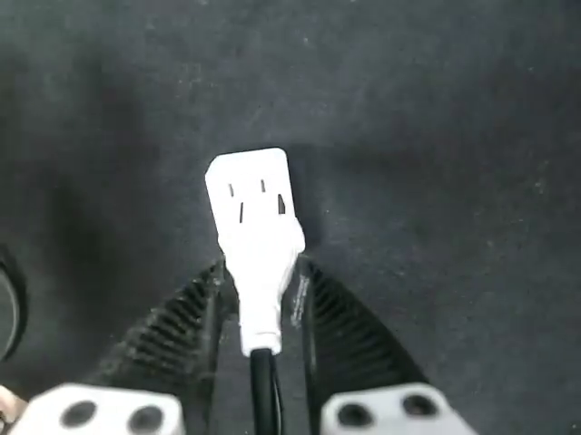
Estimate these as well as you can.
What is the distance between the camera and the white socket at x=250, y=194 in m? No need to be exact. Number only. 0.15
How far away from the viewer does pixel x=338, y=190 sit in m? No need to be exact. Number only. 0.17
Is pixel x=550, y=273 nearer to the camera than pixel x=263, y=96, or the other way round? pixel x=263, y=96
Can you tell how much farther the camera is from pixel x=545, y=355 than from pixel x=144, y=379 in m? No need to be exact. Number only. 0.12
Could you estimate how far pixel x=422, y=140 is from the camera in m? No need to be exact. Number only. 0.16
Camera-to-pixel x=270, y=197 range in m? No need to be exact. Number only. 0.15
